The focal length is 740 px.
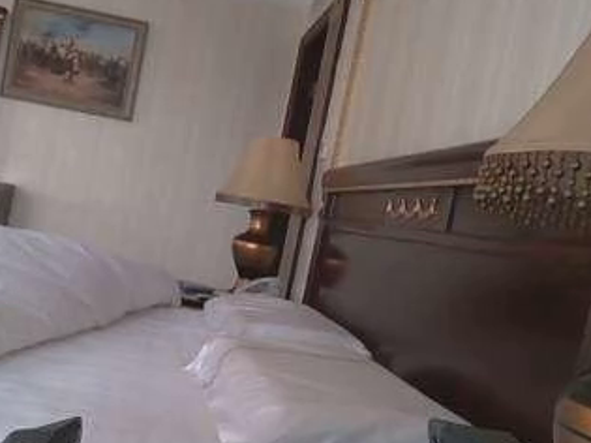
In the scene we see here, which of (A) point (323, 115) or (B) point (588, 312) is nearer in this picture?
(B) point (588, 312)

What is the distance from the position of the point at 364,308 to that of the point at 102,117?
2772 mm

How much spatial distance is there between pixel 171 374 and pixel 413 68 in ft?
4.141

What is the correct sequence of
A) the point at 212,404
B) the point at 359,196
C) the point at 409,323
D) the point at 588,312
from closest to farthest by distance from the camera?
the point at 588,312 < the point at 212,404 < the point at 409,323 < the point at 359,196

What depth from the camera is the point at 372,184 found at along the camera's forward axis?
2.286m

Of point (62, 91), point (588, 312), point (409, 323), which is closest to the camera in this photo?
point (588, 312)

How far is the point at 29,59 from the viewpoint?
14.139ft

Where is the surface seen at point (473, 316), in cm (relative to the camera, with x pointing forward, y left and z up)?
(148.2, -34.9, -18.9)

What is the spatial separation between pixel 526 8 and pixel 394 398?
899 millimetres

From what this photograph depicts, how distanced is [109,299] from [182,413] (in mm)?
769

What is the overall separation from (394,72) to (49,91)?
101.92 inches

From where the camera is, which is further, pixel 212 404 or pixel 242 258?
pixel 242 258

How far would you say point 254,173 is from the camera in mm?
3210

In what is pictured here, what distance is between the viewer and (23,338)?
1.485 m

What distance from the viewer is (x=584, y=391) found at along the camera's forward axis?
2.100ft

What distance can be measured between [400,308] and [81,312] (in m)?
0.806

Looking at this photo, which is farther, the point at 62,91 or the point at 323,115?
the point at 62,91

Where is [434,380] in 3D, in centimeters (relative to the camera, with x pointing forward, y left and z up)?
(160.0, -29.6, -34.3)

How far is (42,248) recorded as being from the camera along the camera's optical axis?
5.656ft

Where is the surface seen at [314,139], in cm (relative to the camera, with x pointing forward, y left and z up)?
(354.8, -8.2, 38.5)

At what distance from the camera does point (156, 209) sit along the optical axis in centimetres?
448.3

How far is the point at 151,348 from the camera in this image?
1826 millimetres

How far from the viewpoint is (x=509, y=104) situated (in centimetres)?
162.0
